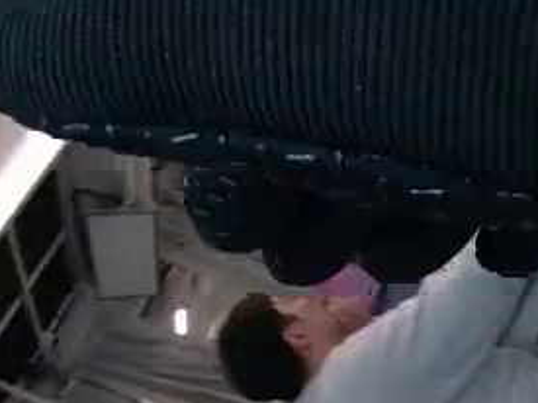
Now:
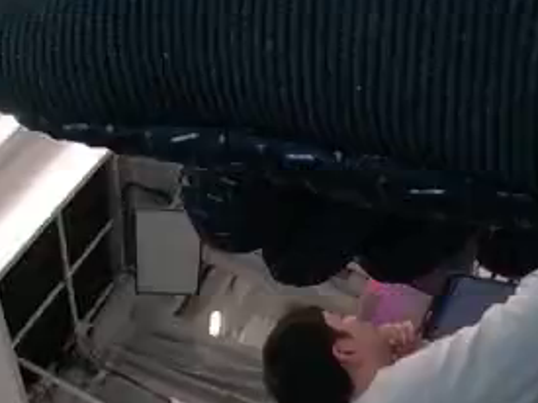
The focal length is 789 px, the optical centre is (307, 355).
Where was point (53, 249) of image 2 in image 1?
[7, 263]
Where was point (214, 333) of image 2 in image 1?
[181, 332]
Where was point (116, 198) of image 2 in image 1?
[66, 206]
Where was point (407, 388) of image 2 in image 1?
[358, 364]
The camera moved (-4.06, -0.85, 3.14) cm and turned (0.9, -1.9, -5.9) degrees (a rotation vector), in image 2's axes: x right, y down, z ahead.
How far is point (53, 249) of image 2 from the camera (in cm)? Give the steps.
Same point in image 1: (7, 263)
Lens distortion: small
With the camera's turn undone = (7, 263) rotated by (-0.9, 1.9, 5.9) degrees = (47, 248)
Disparity in x = 47 - 53 = -6 px, too small to triangulate
Depth by eye ≈ 436.7 cm
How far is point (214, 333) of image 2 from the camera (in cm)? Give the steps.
Same point in image 1: (181, 332)
Lens distortion: small
With the camera's turn undone = (181, 332) rotated by (-0.9, 1.9, 5.9) degrees = (210, 333)
Disparity in x = 210 - 214 = -4 px, too small to triangulate
Depth by eye ≈ 548.7 cm
